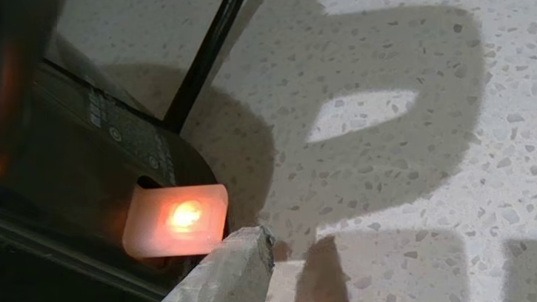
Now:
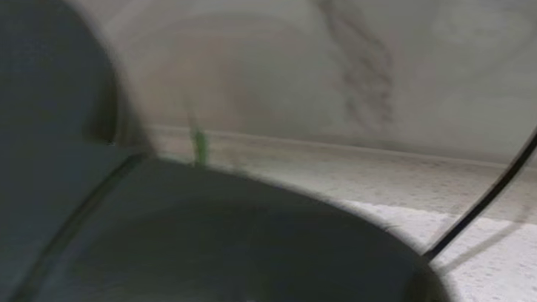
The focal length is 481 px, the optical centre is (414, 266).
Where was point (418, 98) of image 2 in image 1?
out of view
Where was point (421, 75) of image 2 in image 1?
out of view
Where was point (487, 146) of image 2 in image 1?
out of view
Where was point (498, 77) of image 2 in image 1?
out of view
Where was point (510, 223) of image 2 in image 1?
out of view
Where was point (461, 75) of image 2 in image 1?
out of view
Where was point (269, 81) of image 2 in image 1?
out of view
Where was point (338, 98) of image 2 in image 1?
out of view
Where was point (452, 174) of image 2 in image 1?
out of view
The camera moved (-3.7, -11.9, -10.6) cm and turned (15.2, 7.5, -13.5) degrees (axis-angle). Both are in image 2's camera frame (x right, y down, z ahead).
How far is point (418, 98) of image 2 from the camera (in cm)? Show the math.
Same point in image 1: out of view, so can't triangulate
Depth by eye ≈ 31.0 cm
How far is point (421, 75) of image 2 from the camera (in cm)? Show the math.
Same point in image 1: out of view, so can't triangulate
Depth by eye ≈ 29.8 cm
